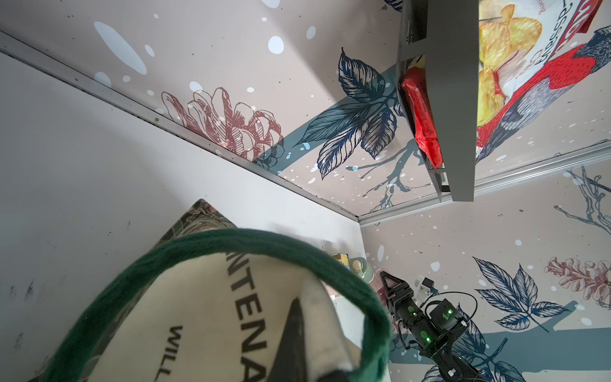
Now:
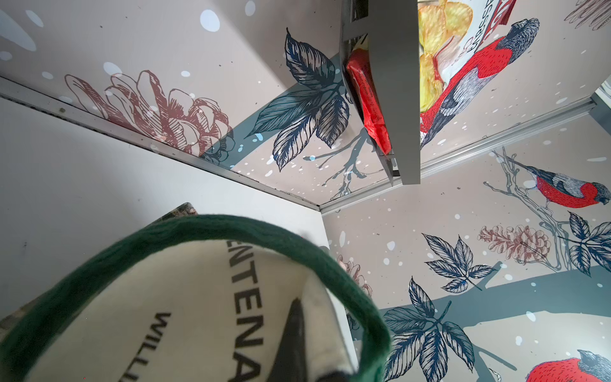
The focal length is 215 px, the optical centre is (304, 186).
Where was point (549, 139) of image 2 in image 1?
out of view
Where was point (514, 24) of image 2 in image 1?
[598, 30]
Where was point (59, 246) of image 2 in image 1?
[150, 227]
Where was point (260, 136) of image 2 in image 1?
[307, 145]
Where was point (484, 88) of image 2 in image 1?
[557, 100]
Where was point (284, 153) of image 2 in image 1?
[328, 162]
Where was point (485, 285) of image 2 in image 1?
[553, 327]
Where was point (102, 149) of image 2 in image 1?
[182, 151]
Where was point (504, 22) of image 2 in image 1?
[584, 30]
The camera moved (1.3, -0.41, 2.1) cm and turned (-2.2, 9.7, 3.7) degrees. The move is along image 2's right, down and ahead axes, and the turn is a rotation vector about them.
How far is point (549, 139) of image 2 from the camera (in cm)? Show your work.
Match in image 1: out of view, so can't triangulate
Depth by eye: about 68.8 cm
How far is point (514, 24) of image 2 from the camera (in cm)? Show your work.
Match in image 1: (598, 30)
Lens distortion: small, but non-square pixels can throw off triangulation
Depth by eye: about 38.3 cm
